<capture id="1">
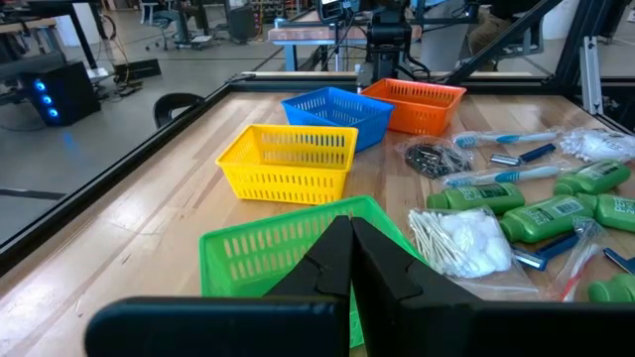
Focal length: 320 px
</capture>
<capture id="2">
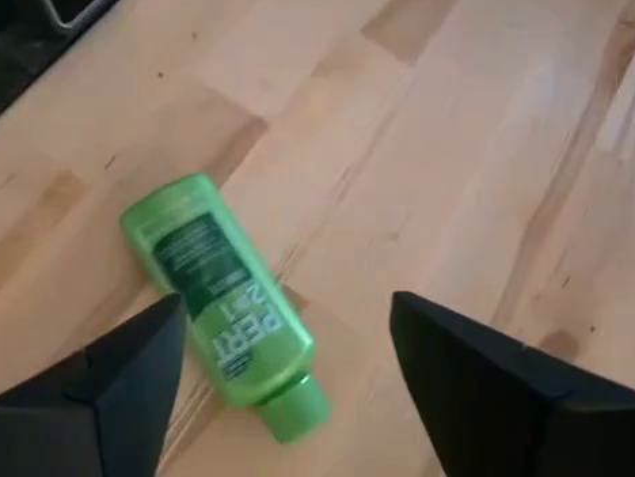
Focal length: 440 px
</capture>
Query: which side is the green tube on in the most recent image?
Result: Left.
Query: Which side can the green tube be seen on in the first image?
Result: Right.
